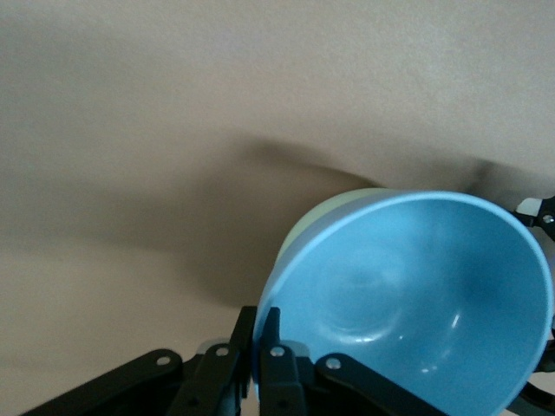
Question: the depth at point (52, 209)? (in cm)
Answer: Looks like 22.2cm.

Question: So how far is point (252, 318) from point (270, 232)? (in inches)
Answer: About 4.0in, straight-line.

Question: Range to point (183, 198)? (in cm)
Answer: Around 22.8cm.

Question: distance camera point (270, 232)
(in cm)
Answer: Around 24.5cm.

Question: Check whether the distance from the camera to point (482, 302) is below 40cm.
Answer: Yes.

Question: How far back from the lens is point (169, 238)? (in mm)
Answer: 239mm from the camera.

